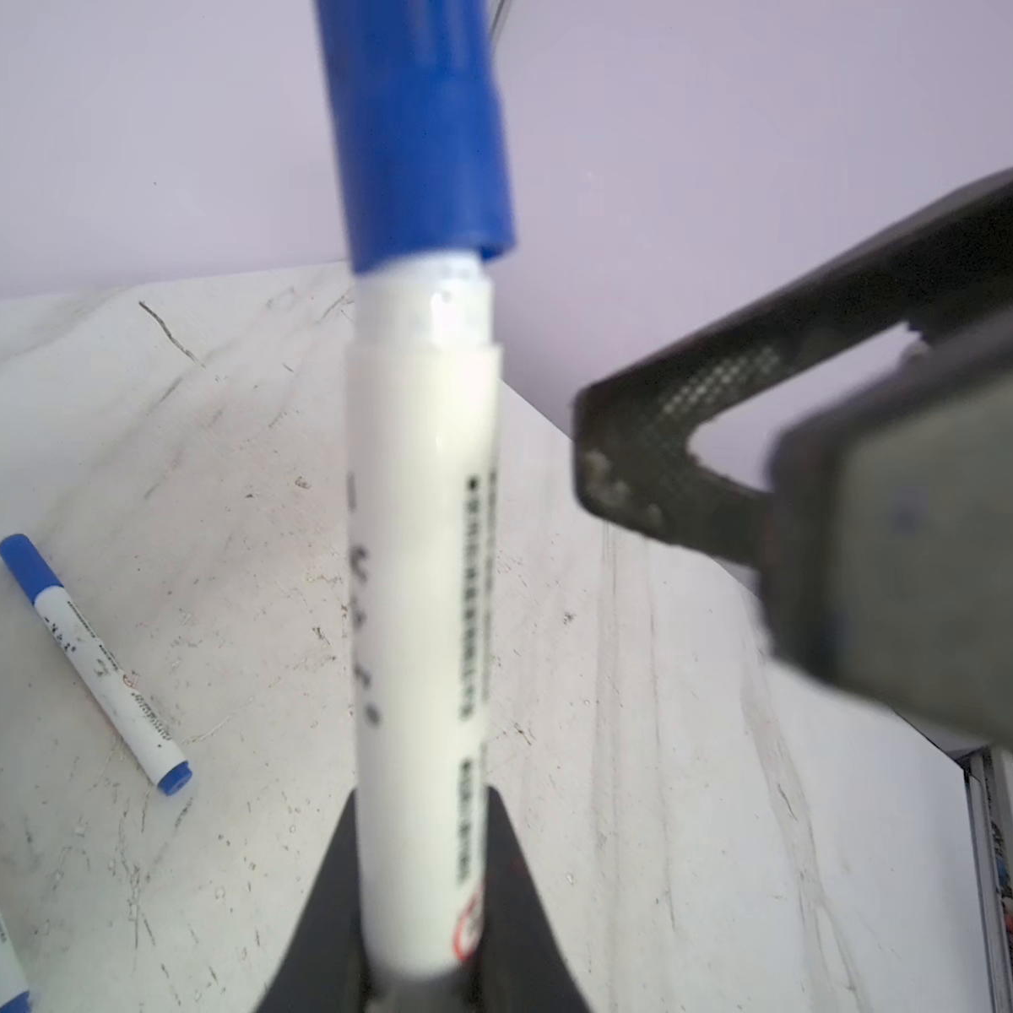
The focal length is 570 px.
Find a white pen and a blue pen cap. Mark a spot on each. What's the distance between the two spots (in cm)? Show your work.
White pen: at (147, 733), depth: about 23.6 cm
Blue pen cap: at (23, 560), depth: about 26.5 cm
Offset in the image plane: about 9.6 cm
Depth offset = 26.5 - 23.6 = 2.9 cm
Straight-line distance = sqrt(offset in the image plane^2 + depth offset^2) = sqrt(9.6^2 + 2.9^2) = 10.0 cm
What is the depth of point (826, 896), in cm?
32.7
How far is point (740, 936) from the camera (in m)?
0.29
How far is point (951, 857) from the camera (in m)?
0.39
